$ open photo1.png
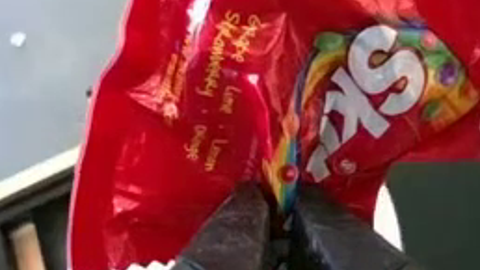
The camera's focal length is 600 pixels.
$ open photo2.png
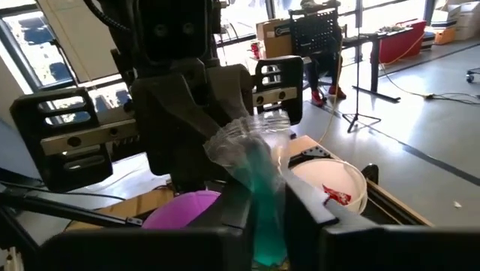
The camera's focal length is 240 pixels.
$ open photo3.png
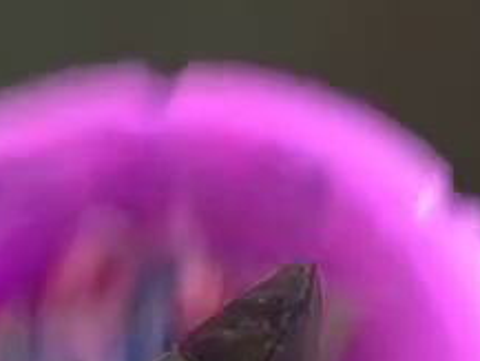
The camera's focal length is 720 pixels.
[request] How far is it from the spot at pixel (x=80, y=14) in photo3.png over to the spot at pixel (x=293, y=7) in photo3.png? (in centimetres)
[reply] The distance is about 8.2 centimeters.
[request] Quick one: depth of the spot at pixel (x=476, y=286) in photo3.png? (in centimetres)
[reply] Close to 17.2 centimeters.
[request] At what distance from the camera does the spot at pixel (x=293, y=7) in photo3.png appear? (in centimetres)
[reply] Depth: 29.5 centimeters.
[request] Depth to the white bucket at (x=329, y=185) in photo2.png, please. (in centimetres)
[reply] It's roughly 51.0 centimeters from the lens.
